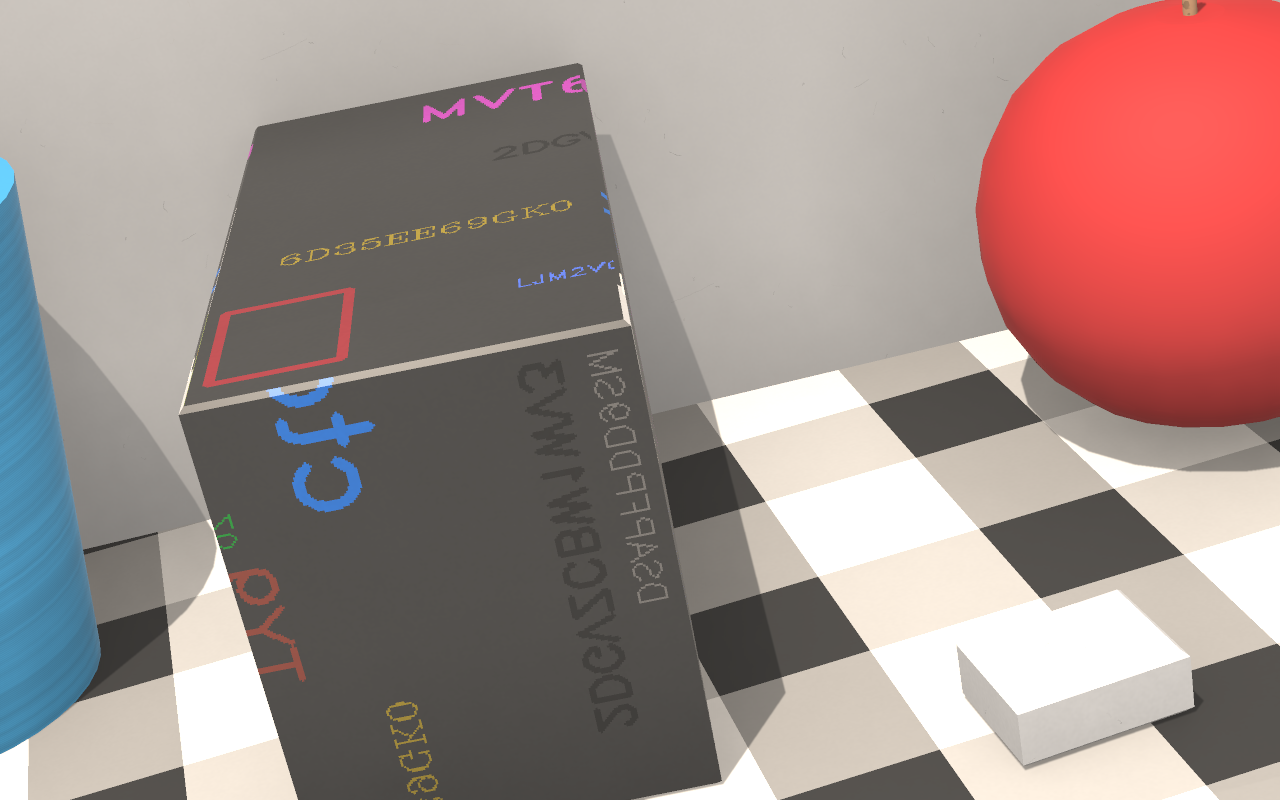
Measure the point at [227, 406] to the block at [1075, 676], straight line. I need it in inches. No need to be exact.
5 inches
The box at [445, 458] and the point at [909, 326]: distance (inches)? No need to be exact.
7 inches
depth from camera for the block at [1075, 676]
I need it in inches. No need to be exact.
12 inches
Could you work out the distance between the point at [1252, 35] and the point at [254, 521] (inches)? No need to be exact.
7 inches
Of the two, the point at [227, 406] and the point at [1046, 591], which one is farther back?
the point at [1046, 591]
